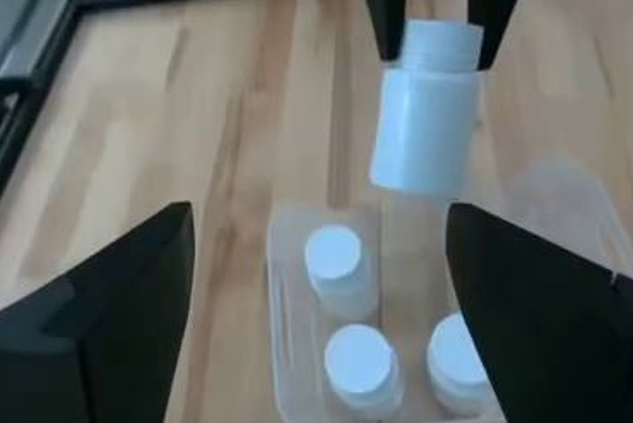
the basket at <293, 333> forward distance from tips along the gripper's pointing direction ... 22 centimeters.
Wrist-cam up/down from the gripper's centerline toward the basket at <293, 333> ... Down.
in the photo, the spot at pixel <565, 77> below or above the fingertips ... Above.
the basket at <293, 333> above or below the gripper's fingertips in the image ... Below.
